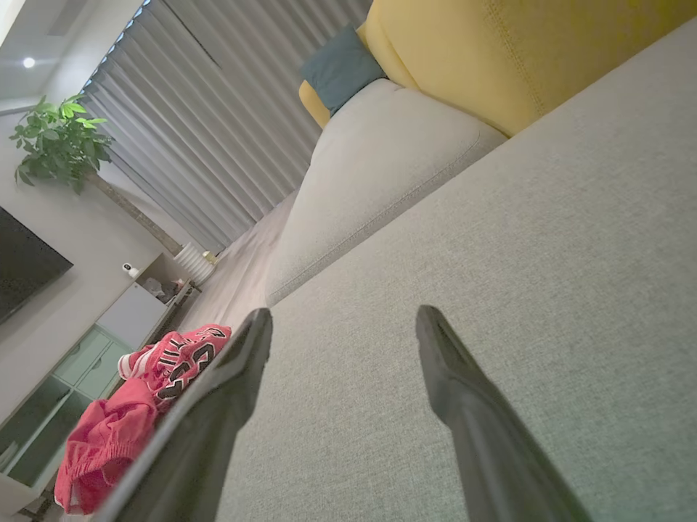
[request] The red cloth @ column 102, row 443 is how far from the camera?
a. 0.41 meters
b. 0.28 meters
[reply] a.
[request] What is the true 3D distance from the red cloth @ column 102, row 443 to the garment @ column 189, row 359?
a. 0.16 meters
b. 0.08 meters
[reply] a.
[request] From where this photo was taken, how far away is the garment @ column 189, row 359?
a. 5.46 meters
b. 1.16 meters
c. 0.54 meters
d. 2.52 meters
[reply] c.
